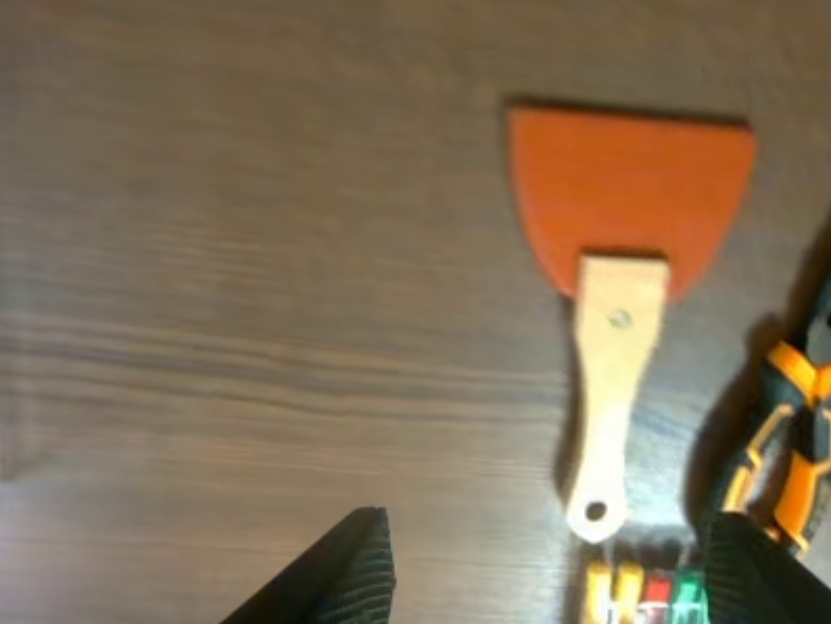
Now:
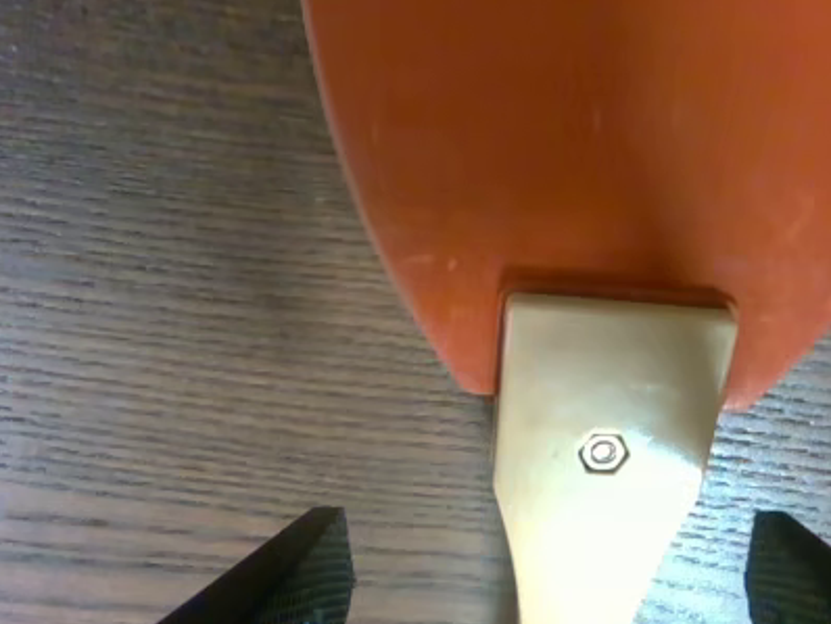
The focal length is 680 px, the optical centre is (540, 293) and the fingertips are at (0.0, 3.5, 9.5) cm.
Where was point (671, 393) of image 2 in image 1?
[646, 293]
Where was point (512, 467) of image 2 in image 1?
[583, 325]
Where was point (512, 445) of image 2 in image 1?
[584, 315]
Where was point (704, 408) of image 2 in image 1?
[660, 299]
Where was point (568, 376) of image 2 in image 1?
[606, 287]
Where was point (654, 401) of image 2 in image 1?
[640, 297]
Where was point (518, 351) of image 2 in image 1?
[586, 277]
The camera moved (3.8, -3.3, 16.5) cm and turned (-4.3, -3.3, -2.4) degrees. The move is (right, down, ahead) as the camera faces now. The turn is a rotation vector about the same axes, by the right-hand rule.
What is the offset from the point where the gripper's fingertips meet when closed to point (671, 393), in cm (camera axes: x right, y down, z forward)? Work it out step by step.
Same point in image 1: (646, 293)
Lens distortion: small
With the camera's turn undone = (646, 293) rotated by (4.3, 3.3, 2.4) degrees = (688, 247)
Parallax in y = 247 - 393 = -146 px
Pixels from centre = 247 - 293 = -46 px
Depth = (focal length · move down - pixels from centre · move ahead) / parallax = (680 · (-3.3) - (-46) · 16.5) / (-146) = (-2244 - (-759)) / (-146) = -1485 / (-146) = 10.2 cm
Right of the camera = (x - centre x) · depth / focal length = (671 - 540) · 10.2 / 680 = 2.0 cm
Down from the camera = (y - centre y) · depth / focal length = (393 - 293) · 10.2 / 680 = 1.5 cm
From the fingertips = (right, down, depth) - fingertips = (2.0, 1.5, 10.2) - (0.0, 3.5, 9.5) = (2.0, -2.0, 0.7) cm
Between the fingers? maybe
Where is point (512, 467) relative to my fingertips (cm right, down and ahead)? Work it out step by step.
Same point in image 1: (583, 325)
Lens distortion: small
With the camera's turn undone = (583, 325) rotated by (4.3, 3.3, 2.4) degrees = (622, 277)
Parallax in y = 277 - 467 = -190 px
Pixels from centre = 277 - 293 = -16 px
Depth = (focal length · move down - pixels from centre · move ahead) / parallax = (680 · (-3.3) - (-16) · 16.5) / (-190) = (-2244 - (-264)) / (-190) = -1980 / (-190) = 10.4 cm
Right of the camera = (x - centre x) · depth / focal length = (512 - 540) · 10.4 / 680 = -0.4 cm
Down from the camera = (y - centre y) · depth / focal length = (467 - 293) · 10.4 / 680 = 2.7 cm
From the fingertips = (right, down, depth) - fingertips = (-0.4, 2.7, 10.4) - (0.0, 3.5, 9.5) = (-0.4, -0.8, 0.9) cm
Between the fingers? maybe
